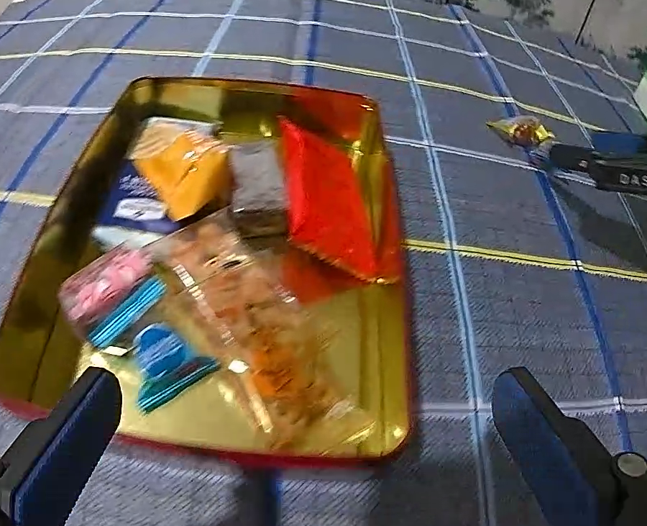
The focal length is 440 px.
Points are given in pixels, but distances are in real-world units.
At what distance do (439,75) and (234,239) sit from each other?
0.327m

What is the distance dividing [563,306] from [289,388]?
7.70 inches

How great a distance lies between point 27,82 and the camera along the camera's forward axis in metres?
0.342

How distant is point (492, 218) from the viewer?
0.305m

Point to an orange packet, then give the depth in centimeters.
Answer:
(181, 171), 23.0 centimeters

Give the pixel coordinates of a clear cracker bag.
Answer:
(260, 322)

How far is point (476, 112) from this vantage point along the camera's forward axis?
0.395 m

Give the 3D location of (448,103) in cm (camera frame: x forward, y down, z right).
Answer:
(39.4, -15.1, 12.1)

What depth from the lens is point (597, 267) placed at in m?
0.293

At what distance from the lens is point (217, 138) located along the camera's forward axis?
31.1 cm

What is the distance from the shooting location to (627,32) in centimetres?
106.3

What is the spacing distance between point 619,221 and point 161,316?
371 mm

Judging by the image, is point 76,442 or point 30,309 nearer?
point 76,442

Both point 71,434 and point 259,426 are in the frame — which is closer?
point 71,434

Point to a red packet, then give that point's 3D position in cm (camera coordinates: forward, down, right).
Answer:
(325, 200), at (24.8, -3.5, 0.1)

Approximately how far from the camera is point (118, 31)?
0.418 metres

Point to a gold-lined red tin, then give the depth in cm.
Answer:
[393, 214], 22.5 cm

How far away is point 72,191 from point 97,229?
2.8 cm

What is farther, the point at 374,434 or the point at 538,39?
the point at 538,39

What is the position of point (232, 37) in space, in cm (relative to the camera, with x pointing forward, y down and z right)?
(42.6, -24.2, -9.7)

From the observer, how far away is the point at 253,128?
1.023ft
